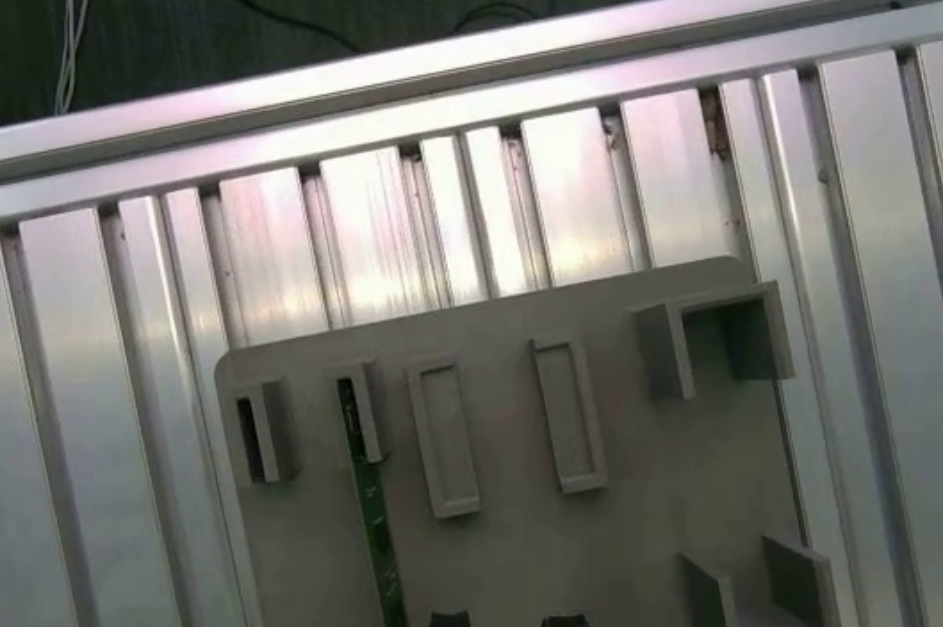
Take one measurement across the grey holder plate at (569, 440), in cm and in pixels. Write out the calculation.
Actual size ≈ 20.6 cm
Edges: (260, 595), (790, 491)
Size in pixels = √((790 − 260)² + (595 − 491)²) = 540 px
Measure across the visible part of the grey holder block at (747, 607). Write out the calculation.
Actual size ≈ 5.0 cm
Edges: (693, 619), (832, 590)
Size in pixels = √((832 − 693)² + (619 − 590)²) = 142 px
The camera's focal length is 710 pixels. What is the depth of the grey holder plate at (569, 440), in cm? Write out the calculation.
Distance from the camera = focal length × actual size / size in pixels = 710 × 20.6 / 540 = 27.1 cm
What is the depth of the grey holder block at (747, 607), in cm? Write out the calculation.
Distance from the camera = focal length × actual size / size in pixels = 710 × 5.0 / 142 = 25.0 cm
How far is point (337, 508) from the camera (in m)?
0.267
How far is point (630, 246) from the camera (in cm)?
27.6
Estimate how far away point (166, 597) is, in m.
0.274
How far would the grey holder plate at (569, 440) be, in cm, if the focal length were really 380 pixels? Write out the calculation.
Distance from the camera = focal length × actual size / size in pixels = 380 × 20.6 / 540 = 14.5 cm
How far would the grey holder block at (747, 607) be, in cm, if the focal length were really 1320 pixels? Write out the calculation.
Distance from the camera = focal length × actual size / size in pixels = 1320 × 5.0 / 142 = 46.5 cm
